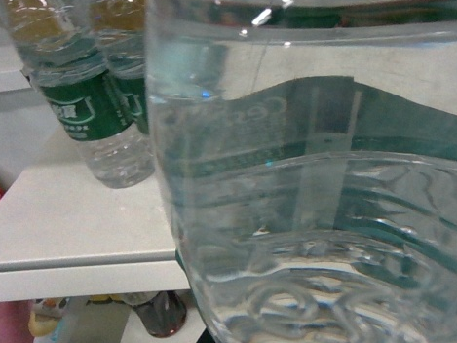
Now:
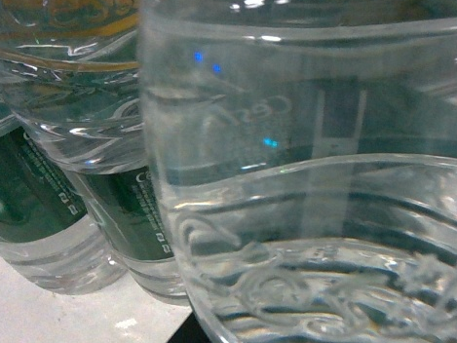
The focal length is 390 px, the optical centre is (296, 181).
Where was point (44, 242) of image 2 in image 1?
[111, 140]
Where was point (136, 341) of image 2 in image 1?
[161, 198]
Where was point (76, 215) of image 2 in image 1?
[126, 125]
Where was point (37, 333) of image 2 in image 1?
[106, 205]
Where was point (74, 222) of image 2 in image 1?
[125, 129]
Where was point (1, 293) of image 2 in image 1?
[82, 194]
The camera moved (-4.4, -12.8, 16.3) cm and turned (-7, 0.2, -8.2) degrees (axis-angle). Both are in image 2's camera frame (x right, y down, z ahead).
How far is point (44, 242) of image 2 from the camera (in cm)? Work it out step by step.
In image 1: (111, 140)
Lens distortion: small
With the camera's turn undone = (111, 140) rotated by (7, -0.2, 8.2) degrees = (116, 64)
Parallax in y = 64 - 242 = -178 px
Pixels from centre = 64 - 181 = -117 px
Depth = (focal length * move down - pixels from centre * move ahead) / parallax = (390 * (-12.8) - (-117) * 16.3) / (-178) = (-4992 - (-1907.1)) / (-178) = -3084.9 / (-178) = 17.3 cm
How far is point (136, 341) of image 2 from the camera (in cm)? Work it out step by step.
In image 1: (161, 198)
Lens distortion: small
With the camera's turn undone = (161, 198) rotated by (7, -0.2, 8.2) degrees = (161, 131)
Parallax in y = 131 - 341 = -210 px
Pixels from centre = 131 - 181 = -50 px
Depth = (focal length * move down - pixels from centre * move ahead) / parallax = (390 * (-12.8) - (-50) * 16.3) / (-210) = (-4992 - (-815)) / (-210) = -4177 / (-210) = 19.9 cm
